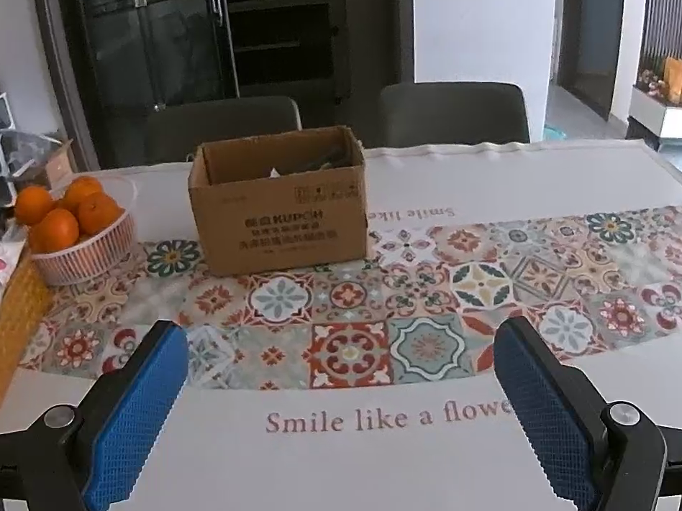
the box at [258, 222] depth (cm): 58.2
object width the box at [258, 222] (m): 0.226
